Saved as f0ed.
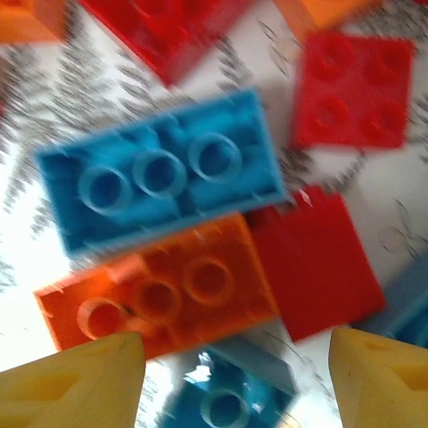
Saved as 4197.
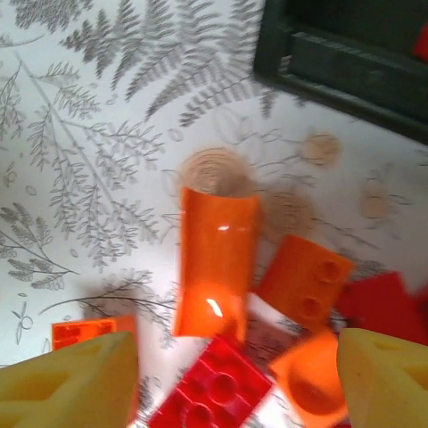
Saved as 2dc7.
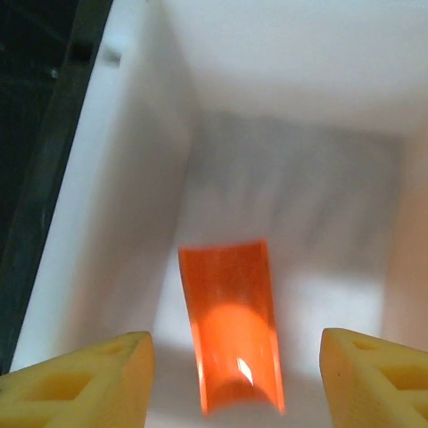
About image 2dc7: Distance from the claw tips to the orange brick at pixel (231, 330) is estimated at 3.6 centimeters.
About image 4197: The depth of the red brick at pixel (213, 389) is 14.3 centimeters.
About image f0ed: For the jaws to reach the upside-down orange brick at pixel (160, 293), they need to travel 2.3 centimeters left, 0.8 centimeters up and 1.3 centimeters forward.
